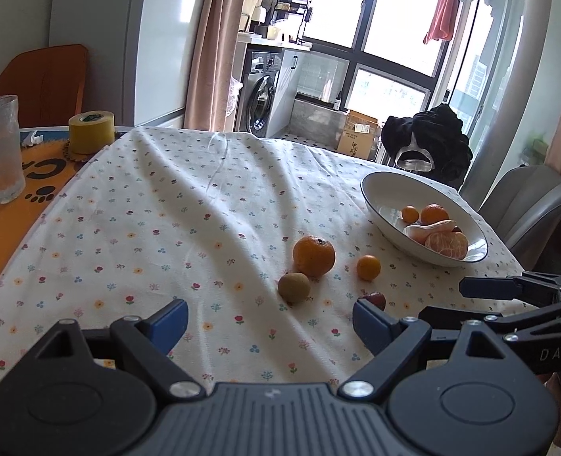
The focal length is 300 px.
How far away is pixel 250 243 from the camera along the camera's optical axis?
27.7 centimetres

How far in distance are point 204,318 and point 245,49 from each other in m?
1.567

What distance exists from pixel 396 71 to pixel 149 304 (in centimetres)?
286.5

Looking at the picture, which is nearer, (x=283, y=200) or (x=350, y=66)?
(x=283, y=200)

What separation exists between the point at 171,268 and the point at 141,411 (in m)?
0.206

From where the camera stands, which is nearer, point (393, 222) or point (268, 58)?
point (393, 222)

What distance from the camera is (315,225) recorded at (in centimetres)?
34.9

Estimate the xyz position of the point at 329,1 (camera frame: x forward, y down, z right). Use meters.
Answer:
(2.177, -2.159, 0.489)

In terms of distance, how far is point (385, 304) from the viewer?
0.810 feet

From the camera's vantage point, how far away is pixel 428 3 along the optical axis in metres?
1.802

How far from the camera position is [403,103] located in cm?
251.2

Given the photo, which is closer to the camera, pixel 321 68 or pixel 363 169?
pixel 363 169

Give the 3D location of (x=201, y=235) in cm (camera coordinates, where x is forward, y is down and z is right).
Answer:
(28.4, 0.7, -7.8)

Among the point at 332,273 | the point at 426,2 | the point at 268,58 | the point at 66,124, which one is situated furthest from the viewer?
the point at 426,2

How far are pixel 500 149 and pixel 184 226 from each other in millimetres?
1401

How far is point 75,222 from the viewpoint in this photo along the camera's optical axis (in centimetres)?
25.1

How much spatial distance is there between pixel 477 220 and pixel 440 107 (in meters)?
0.914

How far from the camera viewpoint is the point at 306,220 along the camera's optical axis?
34.1 cm

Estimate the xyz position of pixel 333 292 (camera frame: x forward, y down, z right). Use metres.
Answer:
(0.266, 0.060, 0.049)

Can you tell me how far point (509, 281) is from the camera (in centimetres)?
18.8

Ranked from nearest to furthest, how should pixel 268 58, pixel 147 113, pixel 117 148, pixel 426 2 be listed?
pixel 117 148
pixel 147 113
pixel 268 58
pixel 426 2

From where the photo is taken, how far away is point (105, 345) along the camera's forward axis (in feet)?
0.265

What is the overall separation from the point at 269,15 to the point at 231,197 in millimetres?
2742
